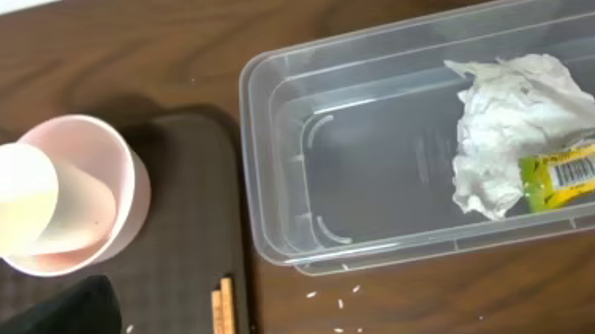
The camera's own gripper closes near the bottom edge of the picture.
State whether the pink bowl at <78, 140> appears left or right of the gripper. left
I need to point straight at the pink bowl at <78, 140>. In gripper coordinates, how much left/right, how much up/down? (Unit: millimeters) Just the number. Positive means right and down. -224, 102
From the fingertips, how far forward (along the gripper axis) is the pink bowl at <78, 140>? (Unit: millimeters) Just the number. 288
